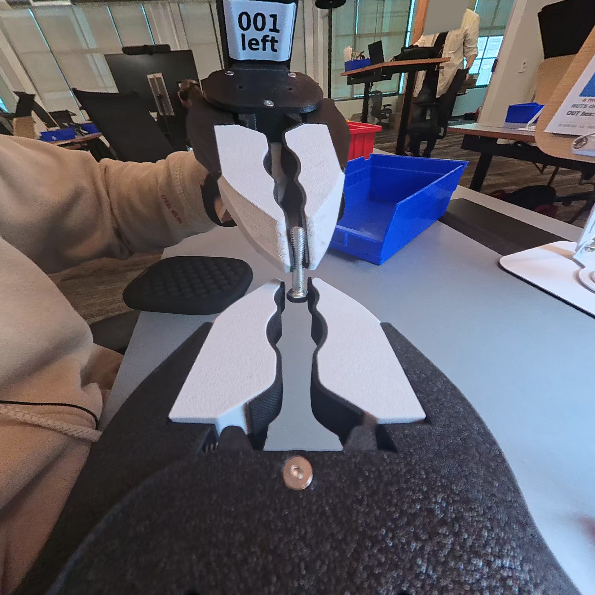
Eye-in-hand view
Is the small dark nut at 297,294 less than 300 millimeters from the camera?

yes

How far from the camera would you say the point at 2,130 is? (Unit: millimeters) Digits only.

2697

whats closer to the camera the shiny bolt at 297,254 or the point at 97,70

shiny bolt at 297,254

